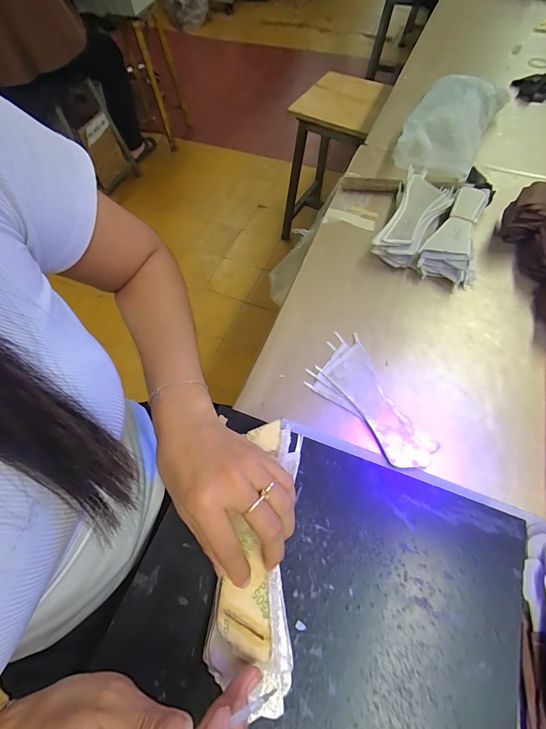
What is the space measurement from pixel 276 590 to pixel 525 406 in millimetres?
347

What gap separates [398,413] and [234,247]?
4.317ft

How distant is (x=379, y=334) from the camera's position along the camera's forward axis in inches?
17.52

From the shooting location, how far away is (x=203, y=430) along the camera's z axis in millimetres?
265

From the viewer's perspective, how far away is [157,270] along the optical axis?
0.34 m

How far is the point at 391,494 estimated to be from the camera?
1.018 feet

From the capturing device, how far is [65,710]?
177 millimetres

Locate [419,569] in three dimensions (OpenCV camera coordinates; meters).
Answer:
(0.123, 0.173, 0.282)

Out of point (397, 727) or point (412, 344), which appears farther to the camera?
point (412, 344)

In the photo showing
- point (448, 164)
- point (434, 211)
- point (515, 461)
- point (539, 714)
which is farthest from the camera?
point (448, 164)

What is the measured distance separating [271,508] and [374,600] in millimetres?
129

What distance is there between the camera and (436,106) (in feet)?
2.04

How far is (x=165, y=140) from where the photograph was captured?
1.90m

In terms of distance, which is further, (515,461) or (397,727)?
(515,461)

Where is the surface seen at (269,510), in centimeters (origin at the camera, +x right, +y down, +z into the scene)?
(-0.3, 10.2, 23.3)

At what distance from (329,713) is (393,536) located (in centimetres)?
13.1

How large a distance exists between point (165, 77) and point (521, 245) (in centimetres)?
217.1

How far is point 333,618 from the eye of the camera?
0.27 metres

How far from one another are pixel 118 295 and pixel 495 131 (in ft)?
2.59

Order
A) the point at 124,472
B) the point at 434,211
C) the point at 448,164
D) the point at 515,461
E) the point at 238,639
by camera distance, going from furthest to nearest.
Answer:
1. the point at 448,164
2. the point at 434,211
3. the point at 515,461
4. the point at 238,639
5. the point at 124,472

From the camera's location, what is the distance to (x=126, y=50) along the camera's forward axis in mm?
1754

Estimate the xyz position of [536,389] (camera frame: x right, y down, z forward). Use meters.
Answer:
(0.318, 0.030, 0.402)
